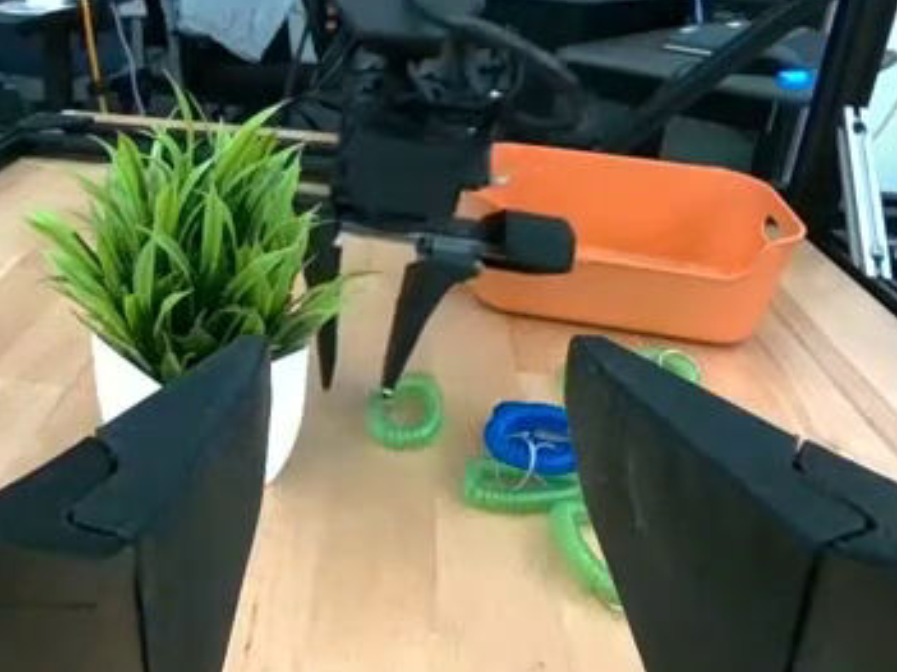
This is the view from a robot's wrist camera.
**In a straight line, how far is the potted plant from the fingertips? Round it.**
0.20 metres

